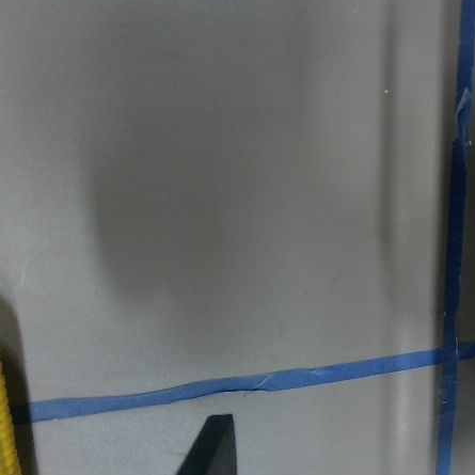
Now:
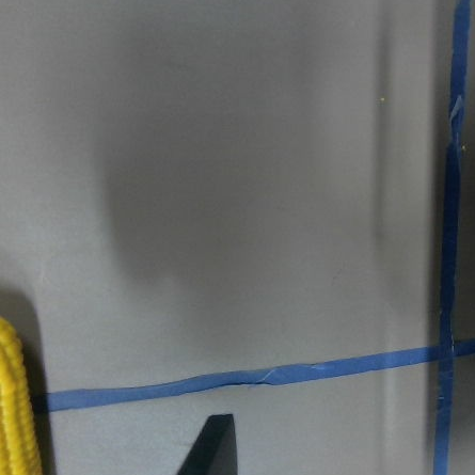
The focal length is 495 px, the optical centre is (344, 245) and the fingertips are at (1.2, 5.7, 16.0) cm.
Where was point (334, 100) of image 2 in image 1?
[336, 92]
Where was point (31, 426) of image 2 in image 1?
[11, 440]
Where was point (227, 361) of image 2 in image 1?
[222, 367]
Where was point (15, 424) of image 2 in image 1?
out of view
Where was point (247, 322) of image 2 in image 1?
[242, 326]
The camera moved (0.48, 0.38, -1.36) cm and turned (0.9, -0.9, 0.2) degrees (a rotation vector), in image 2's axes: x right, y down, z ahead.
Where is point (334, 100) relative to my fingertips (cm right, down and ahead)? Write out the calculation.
Same point in image 1: (336, 92)
Lens distortion: small
With the camera's turn undone = (336, 92) rotated by (-0.9, 0.9, -0.2) degrees = (343, 101)
Parallax in x = 343 - 334 = 9 px, too small to triangulate
Estimated depth ≈ 25.4 cm
Right of the camera = (x - centre x) · depth / focal length = (334 - 344) · 25.4 / 495 = -0.5 cm
Down from the camera = (y - centre y) · depth / focal length = (100 - 245) · 25.4 / 495 = -7.4 cm
From the fingertips = (right, down, depth) - fingertips = (-0.5, -7.4, 25.4) - (1.2, 5.7, 16.0) = (-1.7, -13.1, 9.4) cm
Between the fingers? no
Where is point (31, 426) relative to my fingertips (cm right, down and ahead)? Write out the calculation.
Same point in image 1: (11, 440)
Lens distortion: small
With the camera's turn undone = (11, 440) rotated by (-0.9, 0.9, -0.2) degrees = (21, 448)
Parallax in y = 448 - 426 = 22 px
Pixels from centre = 448 - 245 = 203 px
Depth = (focal length · move down - pixels from centre · move ahead) / parallax = (495 · 0.38 - 203 · (-1.36)) / 22 = (188.1 - (-276.08)) / 22 = 464.18 / 22 = 21.1 cm
Right of the camera = (x - centre x) · depth / focal length = (31 - 344) · 21.1 / 495 = -13.3 cm
Down from the camera = (y - centre y) · depth / focal length = (426 - 245) · 21.1 / 495 = 7.7 cm
From the fingertips = (right, down, depth) - fingertips = (-13.3, 7.7, 21.1) - (1.2, 5.7, 16.0) = (-14.5, 2.0, 5.1) cm
Between the fingers? no
